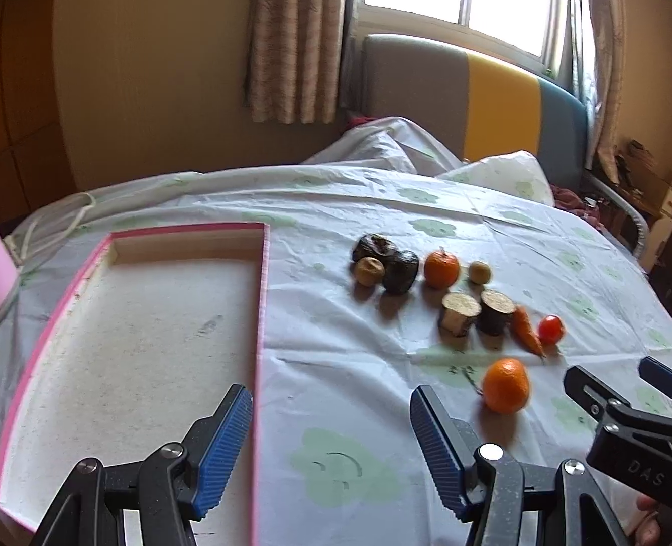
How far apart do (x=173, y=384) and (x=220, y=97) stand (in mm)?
1270

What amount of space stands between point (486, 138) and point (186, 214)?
112.6 cm

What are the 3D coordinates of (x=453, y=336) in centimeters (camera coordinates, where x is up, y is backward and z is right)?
(-5.2, -24.6, 10.0)

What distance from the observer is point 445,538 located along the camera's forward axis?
117 mm

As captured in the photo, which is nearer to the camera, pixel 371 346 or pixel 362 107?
pixel 371 346

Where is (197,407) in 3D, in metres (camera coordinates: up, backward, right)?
(-0.085, -0.172, -0.090)

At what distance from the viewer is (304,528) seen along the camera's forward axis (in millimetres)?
122

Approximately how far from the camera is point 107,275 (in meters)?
0.264

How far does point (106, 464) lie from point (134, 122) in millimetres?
1497

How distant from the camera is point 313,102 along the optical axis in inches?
38.39

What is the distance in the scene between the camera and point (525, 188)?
64.2 cm

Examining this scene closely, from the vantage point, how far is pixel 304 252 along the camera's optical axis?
32.3cm

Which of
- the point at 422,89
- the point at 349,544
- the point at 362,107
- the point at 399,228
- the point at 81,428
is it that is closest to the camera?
the point at 349,544

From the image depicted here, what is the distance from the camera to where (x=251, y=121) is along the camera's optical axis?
3.761 ft

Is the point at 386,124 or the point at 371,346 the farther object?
the point at 386,124

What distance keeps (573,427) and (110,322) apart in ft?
1.323

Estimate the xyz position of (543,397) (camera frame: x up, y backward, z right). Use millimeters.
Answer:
(-96, -196, 172)

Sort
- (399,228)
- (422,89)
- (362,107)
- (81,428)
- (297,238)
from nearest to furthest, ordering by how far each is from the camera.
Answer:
(81,428)
(297,238)
(399,228)
(422,89)
(362,107)

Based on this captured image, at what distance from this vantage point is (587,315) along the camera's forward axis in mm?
285

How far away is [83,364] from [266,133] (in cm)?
122.3

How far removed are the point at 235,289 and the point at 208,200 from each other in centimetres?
20.0

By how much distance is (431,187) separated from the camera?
495mm

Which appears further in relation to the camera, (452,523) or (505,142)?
(505,142)
